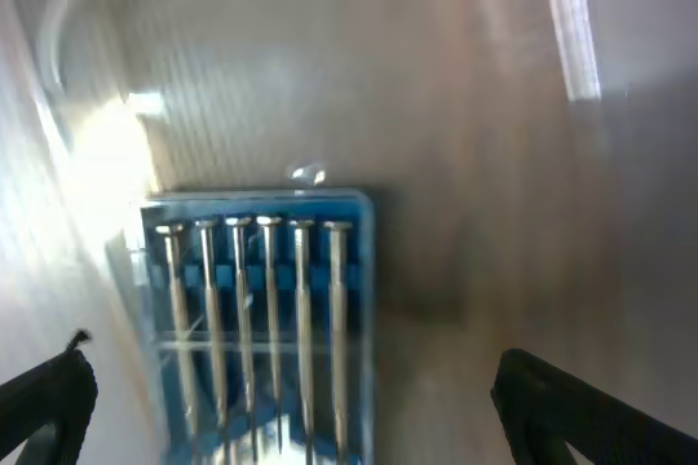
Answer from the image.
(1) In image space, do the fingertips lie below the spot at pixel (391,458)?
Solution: nope
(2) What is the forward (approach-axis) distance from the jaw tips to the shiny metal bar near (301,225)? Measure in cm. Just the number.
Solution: 4.6
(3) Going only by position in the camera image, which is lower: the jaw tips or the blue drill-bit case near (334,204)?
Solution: the jaw tips
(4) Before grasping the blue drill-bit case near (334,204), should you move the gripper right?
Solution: yep
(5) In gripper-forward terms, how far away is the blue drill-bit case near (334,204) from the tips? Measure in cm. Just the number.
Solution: 4.9
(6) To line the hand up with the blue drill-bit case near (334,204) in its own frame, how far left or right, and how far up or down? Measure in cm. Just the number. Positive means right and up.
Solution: 1.3, 2.5
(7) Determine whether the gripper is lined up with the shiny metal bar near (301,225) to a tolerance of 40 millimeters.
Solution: yep
